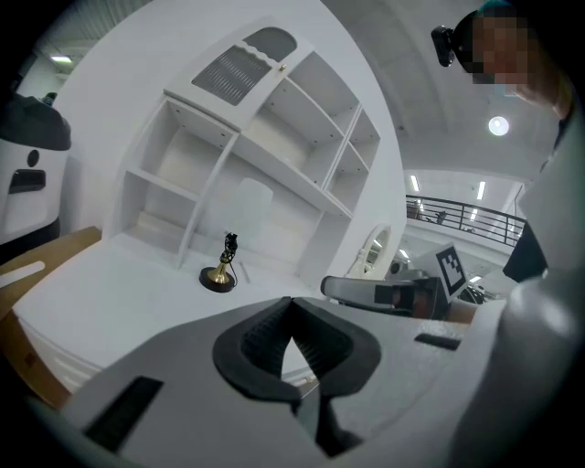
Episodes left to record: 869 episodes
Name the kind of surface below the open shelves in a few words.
A white desktop

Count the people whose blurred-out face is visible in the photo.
One person

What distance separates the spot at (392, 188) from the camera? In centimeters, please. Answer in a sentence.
I'd estimate 144.1 centimeters.

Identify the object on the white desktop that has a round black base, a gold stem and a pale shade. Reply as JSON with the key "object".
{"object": "table lamp"}

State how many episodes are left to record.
869 episodes

